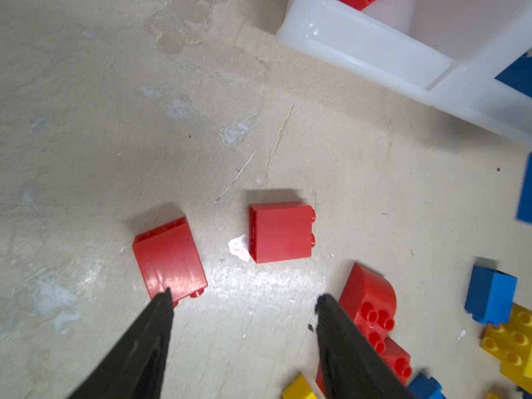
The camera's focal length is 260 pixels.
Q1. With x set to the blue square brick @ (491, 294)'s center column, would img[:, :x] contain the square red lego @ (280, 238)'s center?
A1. yes

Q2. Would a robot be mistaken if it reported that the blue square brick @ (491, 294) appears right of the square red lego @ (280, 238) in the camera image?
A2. no

